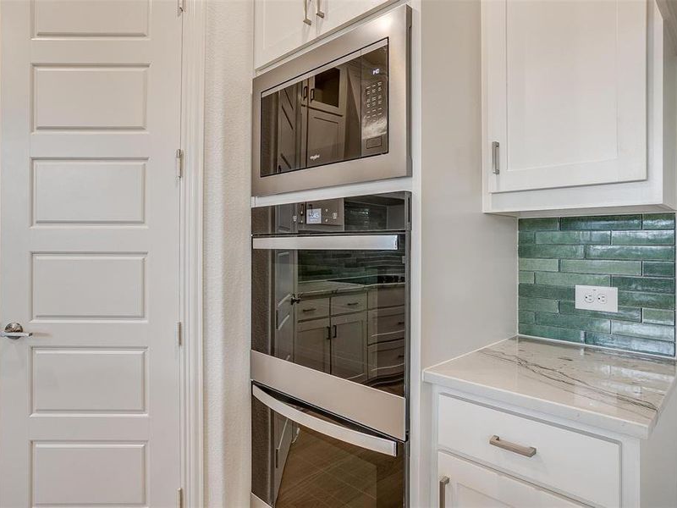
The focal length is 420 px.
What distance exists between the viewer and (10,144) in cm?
155

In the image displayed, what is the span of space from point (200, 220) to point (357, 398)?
868 millimetres

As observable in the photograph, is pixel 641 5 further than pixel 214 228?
No

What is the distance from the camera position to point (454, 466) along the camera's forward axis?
111 centimetres

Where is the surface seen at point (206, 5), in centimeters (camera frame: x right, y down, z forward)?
(-50, -94, 158)

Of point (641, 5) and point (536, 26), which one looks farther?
point (536, 26)

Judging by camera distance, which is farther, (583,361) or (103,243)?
(103,243)

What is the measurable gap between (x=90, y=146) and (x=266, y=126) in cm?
65

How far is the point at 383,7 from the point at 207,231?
3.15ft

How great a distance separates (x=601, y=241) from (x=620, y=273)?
117mm

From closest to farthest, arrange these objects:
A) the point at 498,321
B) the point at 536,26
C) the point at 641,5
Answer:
1. the point at 641,5
2. the point at 536,26
3. the point at 498,321

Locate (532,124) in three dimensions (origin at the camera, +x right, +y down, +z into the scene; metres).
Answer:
(0.59, -0.39, 1.27)

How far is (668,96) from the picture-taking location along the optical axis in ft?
3.78

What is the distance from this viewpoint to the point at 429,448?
1149 mm

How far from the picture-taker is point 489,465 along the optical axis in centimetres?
105

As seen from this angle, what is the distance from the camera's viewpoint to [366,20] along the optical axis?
125cm

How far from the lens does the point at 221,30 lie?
1.60m

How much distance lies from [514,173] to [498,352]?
1.89 feet

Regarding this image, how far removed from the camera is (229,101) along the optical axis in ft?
5.26

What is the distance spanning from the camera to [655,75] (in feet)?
3.51

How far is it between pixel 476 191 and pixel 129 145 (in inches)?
49.8

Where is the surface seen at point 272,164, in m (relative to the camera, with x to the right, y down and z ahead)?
(-0.25, -0.33, 1.57)

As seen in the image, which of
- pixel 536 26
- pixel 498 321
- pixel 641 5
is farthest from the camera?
pixel 498 321
